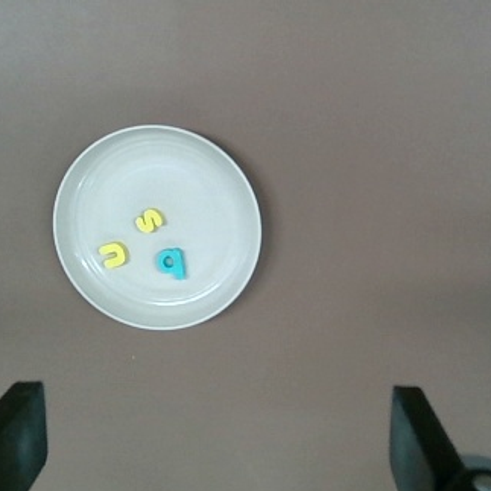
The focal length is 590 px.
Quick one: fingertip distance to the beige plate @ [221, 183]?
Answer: 40.0 centimetres
